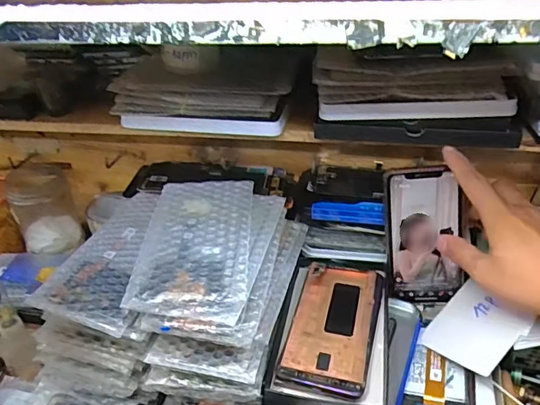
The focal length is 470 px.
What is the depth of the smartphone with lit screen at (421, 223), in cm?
48.3
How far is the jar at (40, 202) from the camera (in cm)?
64.3
